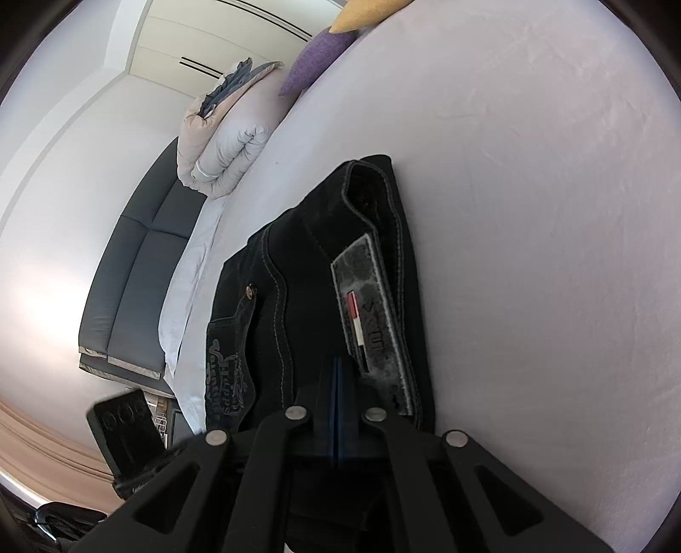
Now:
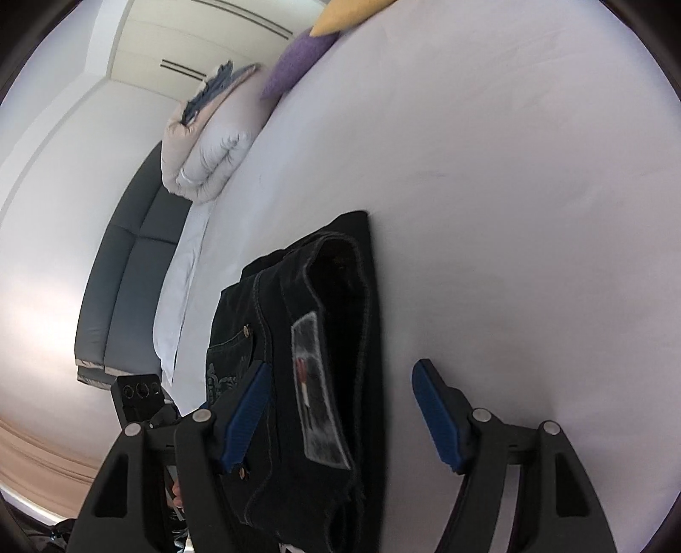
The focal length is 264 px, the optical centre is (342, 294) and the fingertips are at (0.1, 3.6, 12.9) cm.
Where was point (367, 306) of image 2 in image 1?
[399, 237]
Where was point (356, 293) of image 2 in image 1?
[384, 228]
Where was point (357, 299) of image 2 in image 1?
[386, 233]
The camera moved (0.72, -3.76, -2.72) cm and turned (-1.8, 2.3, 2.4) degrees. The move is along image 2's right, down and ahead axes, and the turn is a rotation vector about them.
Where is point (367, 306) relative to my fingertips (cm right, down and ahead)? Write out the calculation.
In image 1: (399, 237)
Lens distortion: small
With the camera's turn undone = (399, 237) rotated by (1.8, -2.3, -2.4) degrees = (386, 227)
Parallax in y = 227 - 306 = -79 px
Pixels from centre = 227 - 294 = -67 px
Depth = (focal length × move down - pixels from centre × move ahead) / parallax = (264 × (-3.76) - (-67) × (-2.72)) / (-79) = (-992.64 - 182.24) / (-79) = -1174.88 / (-79) = 14.9 cm
Right of the camera = (x - centre x) × depth / focal length = (367 - 342) × 14.9 / 264 = 1.4 cm
Down from the camera = (y - centre y) × depth / focal length = (306 - 294) × 14.9 / 264 = 0.7 cm
Offset = (right, down, depth) - fingertips = (1.4, 0.7, 14.9) - (0.1, 3.6, 12.9) = (1.3, -2.9, 2.0) cm
Between the fingers? no
